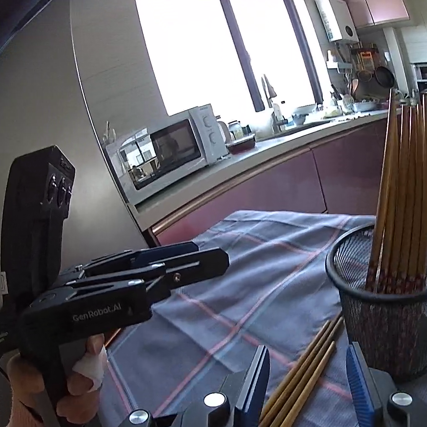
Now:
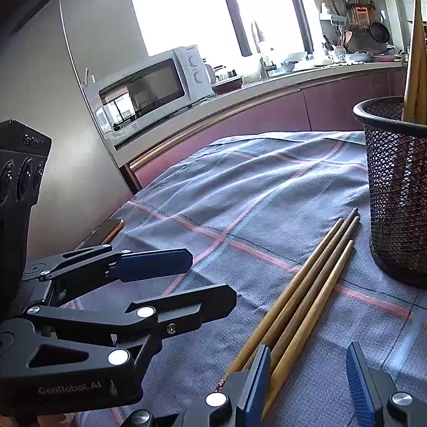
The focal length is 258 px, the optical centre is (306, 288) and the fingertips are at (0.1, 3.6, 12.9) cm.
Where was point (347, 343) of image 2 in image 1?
[322, 423]
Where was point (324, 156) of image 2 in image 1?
[323, 246]
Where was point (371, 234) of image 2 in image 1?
[349, 336]
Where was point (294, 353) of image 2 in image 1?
out of view
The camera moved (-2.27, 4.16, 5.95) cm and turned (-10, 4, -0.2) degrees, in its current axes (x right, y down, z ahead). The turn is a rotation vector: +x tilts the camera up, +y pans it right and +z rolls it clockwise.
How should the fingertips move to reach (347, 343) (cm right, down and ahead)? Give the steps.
Same point in image 1: (322, 423)
Lens distortion: significant, but it mostly cancels in the depth
Corrected for the turn = (322, 423) rotated by (10, -4, 0.2) degrees = (303, 370)
Shift in x = 303 - 347 = -44 px
Pixels from centre = 303 - 306 = -3 px
Depth = (focal length * move right - pixels from centre * move ahead) / shift = (258 * (-2.27) - (-3) * 5.95) / (-44) = (-585.66 - (-17.85)) / (-44) = -567.81 / (-44) = 12.9 cm
Right of the camera = (x - centre x) * depth / focal length = (347 - 306) * 12.9 / 258 = 2.0 cm
Down from the camera = (y - centre y) * depth / focal length = (343 - 288) * 12.9 / 258 = 2.8 cm
From the fingertips = (right, down, depth) - fingertips = (2.0, 2.8, 12.9) - (0.1, 3.6, 12.9) = (1.9, -0.8, 0.0) cm
Would the fingertips close on that exact spot? yes
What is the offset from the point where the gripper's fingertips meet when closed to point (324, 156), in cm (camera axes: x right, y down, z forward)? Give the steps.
Same point in image 1: (323, 246)
Lens distortion: too large to triangulate
Estimated depth ≈ 28.7 cm
Right of the camera ≈ 2.2 cm
Down from the camera ≈ -16.3 cm
From the fingertips = (right, down, depth) - fingertips = (2.2, -16.3, 28.7) - (0.1, 3.6, 12.9) = (2.1, -19.9, 15.8) cm
Would the fingertips close on that exact spot? no
